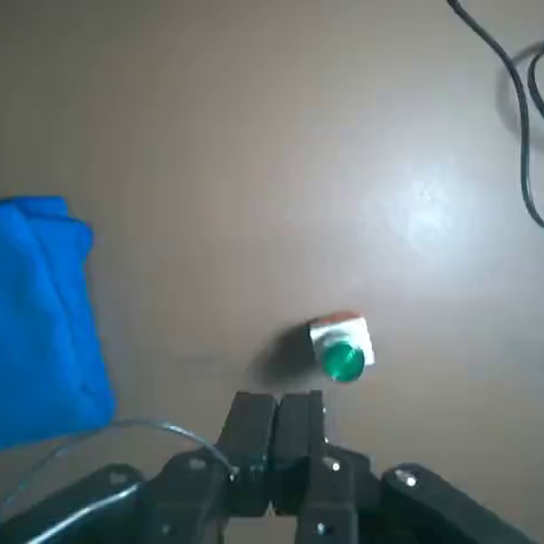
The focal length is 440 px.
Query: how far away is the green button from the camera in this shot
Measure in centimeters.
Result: 25.1 centimeters
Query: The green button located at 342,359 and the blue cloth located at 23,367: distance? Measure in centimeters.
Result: 23.1 centimeters
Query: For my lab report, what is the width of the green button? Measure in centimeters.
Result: 2.4 centimeters
